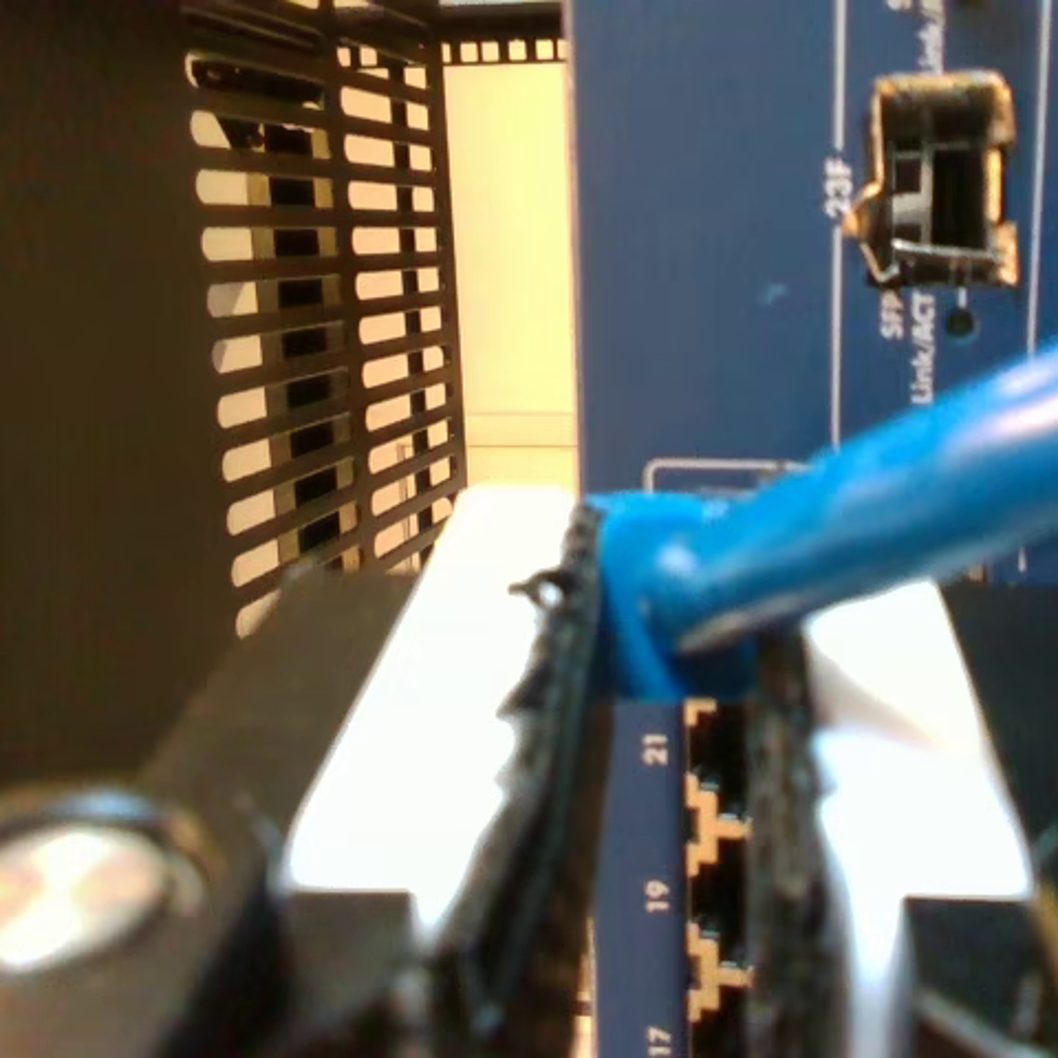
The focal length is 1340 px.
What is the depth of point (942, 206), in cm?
10.6
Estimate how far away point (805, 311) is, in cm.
10.9
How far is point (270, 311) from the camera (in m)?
0.366
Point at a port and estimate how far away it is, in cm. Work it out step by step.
Pixel: (929, 221)
Opposite edges: (931, 76), (931, 283)
Span in pixels = 283 - 76 = 207 px
Real span ≈ 1.6 cm
Depth = focal length * real span / span in pixels = 1340 * 1.6 / 207 = 10.4 cm
